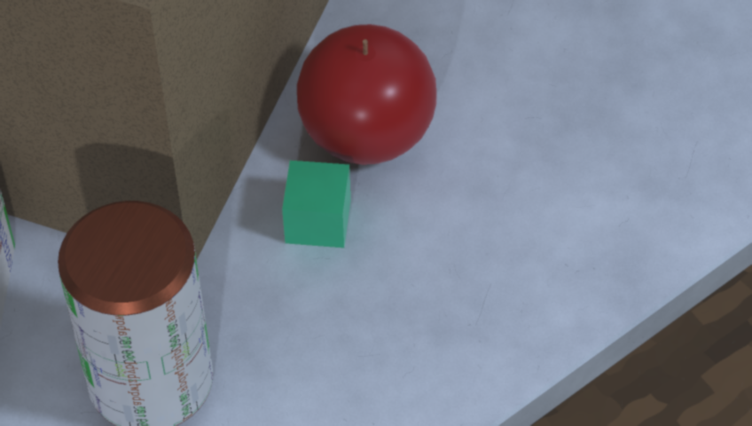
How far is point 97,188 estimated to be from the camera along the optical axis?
1136 mm

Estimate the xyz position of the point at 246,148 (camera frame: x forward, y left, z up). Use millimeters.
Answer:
(1205, 72, 36)

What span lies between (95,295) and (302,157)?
0.746 ft

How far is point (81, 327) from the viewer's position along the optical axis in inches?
41.10

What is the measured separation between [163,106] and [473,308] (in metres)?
0.214

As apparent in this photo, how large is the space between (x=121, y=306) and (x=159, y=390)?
7.7cm

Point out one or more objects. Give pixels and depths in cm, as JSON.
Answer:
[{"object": "cube", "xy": [317, 204], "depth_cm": 115.5}]

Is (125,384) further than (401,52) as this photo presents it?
No

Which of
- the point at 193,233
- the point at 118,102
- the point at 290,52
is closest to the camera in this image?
the point at 118,102

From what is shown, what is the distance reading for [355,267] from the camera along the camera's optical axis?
1171mm

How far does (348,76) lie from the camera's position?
1.158 m

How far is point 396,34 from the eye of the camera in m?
1.182

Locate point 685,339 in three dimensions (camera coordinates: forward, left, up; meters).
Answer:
(1.992, -0.286, -0.117)

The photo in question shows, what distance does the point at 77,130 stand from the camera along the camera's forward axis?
109.7 centimetres

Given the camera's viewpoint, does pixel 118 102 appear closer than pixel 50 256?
Yes

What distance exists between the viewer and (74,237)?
1037mm

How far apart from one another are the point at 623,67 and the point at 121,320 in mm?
374

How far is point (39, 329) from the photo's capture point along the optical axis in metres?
1.151
